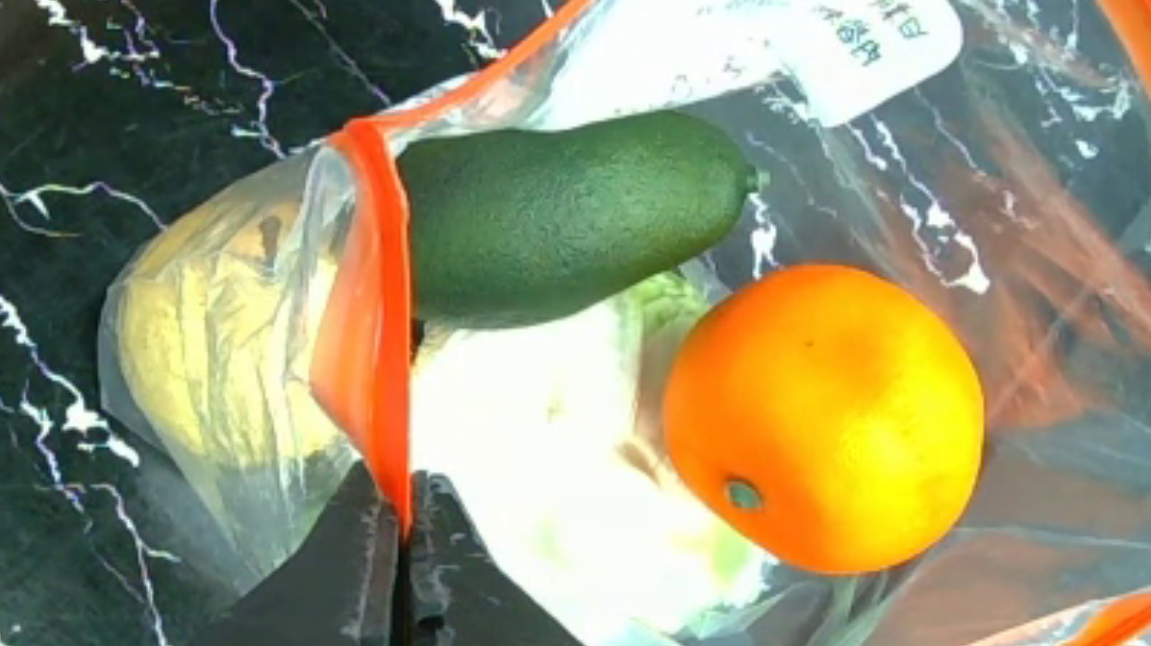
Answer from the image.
### If the white cauliflower and the orange fruit at <823, 416> swapped places, which way would the orange fruit at <823, 416> have to move across the image, right or left?
left

### From the camera's view, the orange fruit at <823, 416> is not on which side of the dark green avocado: right or left?
left

